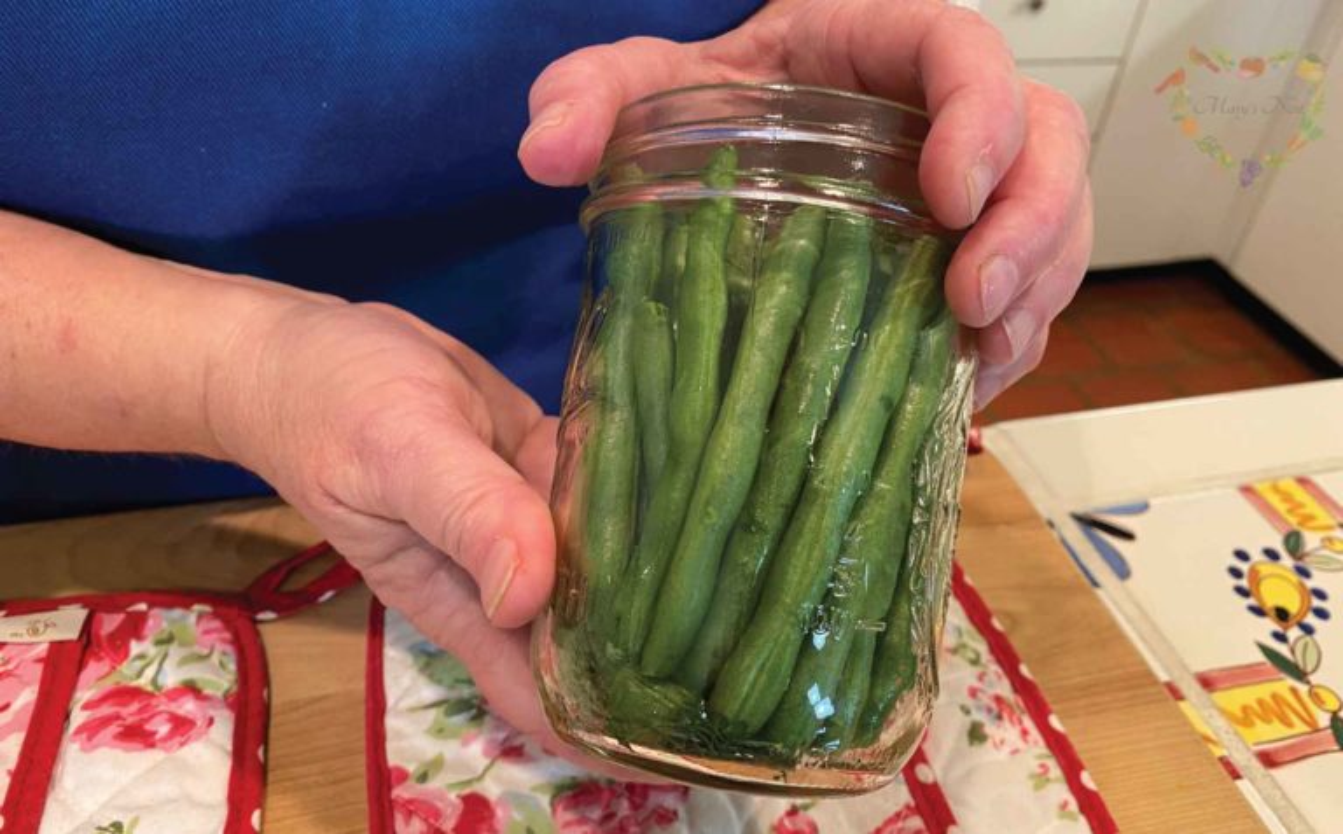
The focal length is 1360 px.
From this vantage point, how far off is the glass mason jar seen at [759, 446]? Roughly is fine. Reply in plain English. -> The glass mason jar seen at [759, 446] is at a depth of 24 centimetres.
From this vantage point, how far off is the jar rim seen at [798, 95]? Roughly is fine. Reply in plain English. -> The jar rim seen at [798, 95] is at a depth of 26 centimetres.
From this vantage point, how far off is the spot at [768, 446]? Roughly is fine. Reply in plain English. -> The spot at [768, 446] is at a depth of 24 centimetres.
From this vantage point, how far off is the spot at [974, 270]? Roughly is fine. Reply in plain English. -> The spot at [974, 270] is at a depth of 25 centimetres.
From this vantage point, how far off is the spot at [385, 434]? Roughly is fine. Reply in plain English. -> The spot at [385, 434] is at a depth of 26 centimetres.
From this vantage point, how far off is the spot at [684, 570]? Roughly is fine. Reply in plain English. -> The spot at [684, 570] is at a depth of 23 centimetres.
